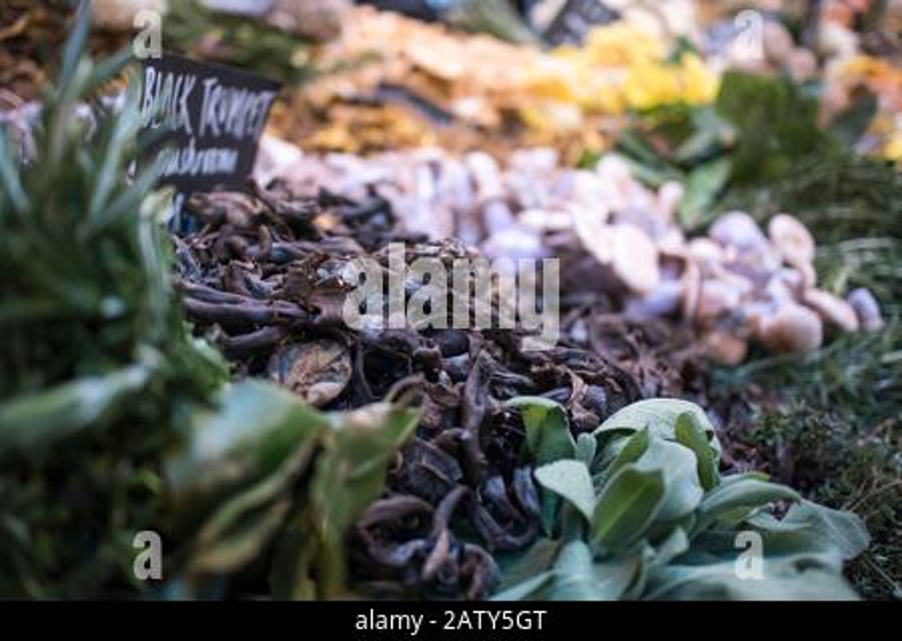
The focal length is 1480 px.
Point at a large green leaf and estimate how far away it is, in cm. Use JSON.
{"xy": [243, 437], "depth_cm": 55.1}
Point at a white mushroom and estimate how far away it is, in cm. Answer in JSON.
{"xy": [634, 259], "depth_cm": 96.5}
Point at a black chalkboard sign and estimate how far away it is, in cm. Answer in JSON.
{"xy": [203, 121], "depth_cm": 85.4}
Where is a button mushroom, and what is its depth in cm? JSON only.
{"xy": [790, 329], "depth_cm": 97.1}
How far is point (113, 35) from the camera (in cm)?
100.6
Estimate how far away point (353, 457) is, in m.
0.58
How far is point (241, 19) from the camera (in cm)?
114.4
